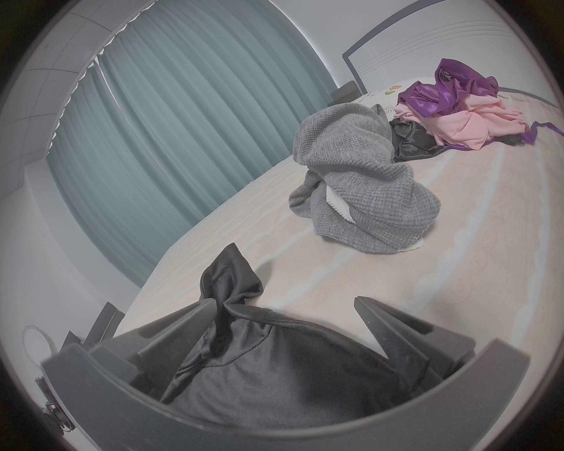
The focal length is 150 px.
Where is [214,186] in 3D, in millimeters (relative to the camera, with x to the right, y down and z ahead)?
(-580, -341, 1226)

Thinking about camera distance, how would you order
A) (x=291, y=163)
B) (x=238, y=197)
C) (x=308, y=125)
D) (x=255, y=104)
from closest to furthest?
(x=308, y=125), (x=291, y=163), (x=238, y=197), (x=255, y=104)

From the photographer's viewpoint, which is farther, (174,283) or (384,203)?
(174,283)

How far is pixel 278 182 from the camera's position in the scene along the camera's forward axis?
1.734ft

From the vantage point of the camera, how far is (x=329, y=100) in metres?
1.122

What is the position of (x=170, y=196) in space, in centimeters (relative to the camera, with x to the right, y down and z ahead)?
(-102.6, -26.9, 119.8)

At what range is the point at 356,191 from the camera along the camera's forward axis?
0.119m

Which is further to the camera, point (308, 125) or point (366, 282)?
point (308, 125)

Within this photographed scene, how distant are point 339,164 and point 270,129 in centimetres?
122.3

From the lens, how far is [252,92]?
955mm

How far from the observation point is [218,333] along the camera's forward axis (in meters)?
0.122

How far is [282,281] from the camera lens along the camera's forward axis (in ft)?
0.538

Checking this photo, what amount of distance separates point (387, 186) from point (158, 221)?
1.777 meters

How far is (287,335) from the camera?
0.100 metres

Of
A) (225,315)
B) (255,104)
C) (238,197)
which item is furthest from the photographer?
(255,104)

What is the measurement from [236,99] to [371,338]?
144.0 cm

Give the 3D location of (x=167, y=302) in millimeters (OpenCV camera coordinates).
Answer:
(-286, 193, 300)

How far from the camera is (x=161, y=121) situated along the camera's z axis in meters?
0.901

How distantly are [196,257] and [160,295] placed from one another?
17.3 centimetres

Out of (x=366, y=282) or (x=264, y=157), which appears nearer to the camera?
(x=366, y=282)

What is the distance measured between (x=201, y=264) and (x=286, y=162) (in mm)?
661

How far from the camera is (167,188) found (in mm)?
1160

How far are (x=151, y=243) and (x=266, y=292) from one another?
1.891 meters
